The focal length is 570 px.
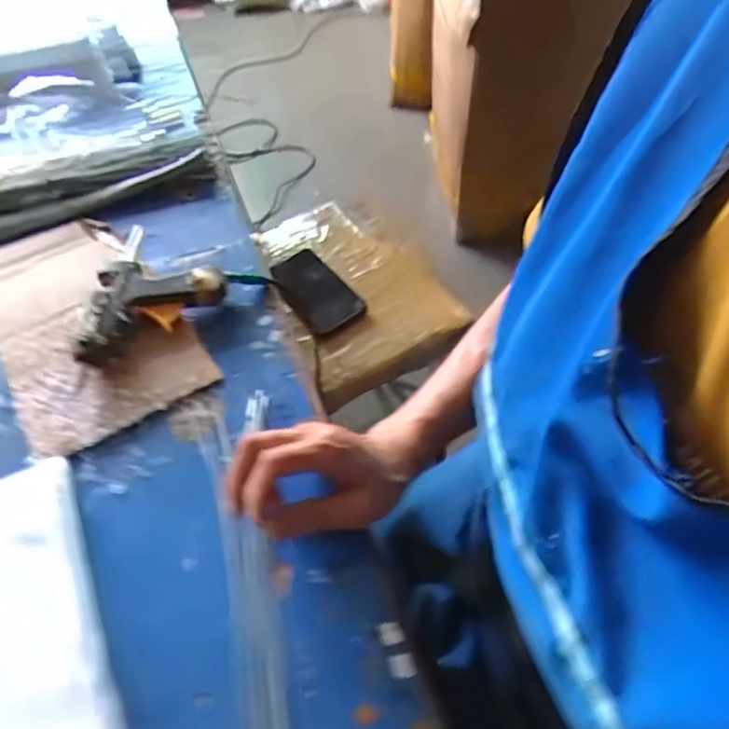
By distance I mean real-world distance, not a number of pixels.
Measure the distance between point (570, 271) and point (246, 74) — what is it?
75.57 inches

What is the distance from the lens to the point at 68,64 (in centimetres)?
70.9

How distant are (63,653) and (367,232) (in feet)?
2.295

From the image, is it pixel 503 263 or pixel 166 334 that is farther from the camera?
pixel 503 263

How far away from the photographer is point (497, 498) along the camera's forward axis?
0.999 ft

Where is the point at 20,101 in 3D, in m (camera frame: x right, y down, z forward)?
(-0.380, -0.292, 0.628)

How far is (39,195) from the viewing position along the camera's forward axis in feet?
1.995

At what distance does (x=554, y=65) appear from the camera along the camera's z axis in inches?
47.56

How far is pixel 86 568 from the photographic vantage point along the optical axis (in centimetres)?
36.1

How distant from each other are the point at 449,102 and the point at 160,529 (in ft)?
3.902

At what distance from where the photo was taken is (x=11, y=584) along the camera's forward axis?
34.9 cm

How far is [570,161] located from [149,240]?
0.438 meters

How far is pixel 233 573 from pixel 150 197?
0.432 m

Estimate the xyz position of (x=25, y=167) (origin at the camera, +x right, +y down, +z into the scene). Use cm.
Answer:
(-37.1, -21.6, 62.1)

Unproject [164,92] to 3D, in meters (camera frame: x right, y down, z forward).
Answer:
(-0.260, -0.354, 0.737)

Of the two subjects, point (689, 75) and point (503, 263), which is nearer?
point (689, 75)

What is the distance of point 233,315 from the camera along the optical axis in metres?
0.515

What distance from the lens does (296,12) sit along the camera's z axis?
202.8 cm

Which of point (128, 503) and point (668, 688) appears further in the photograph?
point (128, 503)

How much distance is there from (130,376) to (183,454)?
0.082 metres

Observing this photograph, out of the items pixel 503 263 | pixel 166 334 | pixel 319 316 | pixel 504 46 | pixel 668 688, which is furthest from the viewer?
pixel 503 263

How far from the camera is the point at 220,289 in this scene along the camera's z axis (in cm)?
50.5

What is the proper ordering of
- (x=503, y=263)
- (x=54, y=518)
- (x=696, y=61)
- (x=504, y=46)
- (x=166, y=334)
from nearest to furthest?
(x=696, y=61)
(x=54, y=518)
(x=166, y=334)
(x=504, y=46)
(x=503, y=263)
